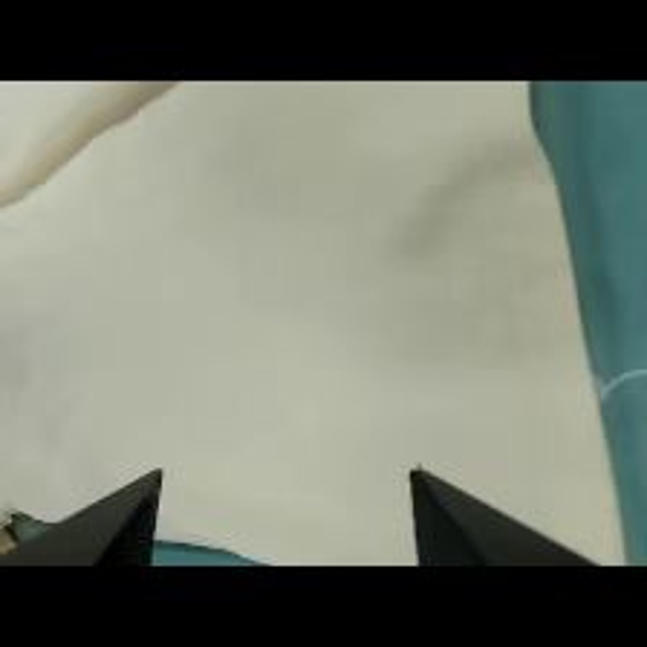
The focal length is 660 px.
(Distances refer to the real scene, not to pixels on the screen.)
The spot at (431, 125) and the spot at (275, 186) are seven centimetres apart.
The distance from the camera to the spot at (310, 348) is twenty-seven centimetres.
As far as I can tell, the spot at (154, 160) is thirty centimetres from the camera.
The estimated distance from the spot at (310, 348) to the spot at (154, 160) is twelve centimetres.
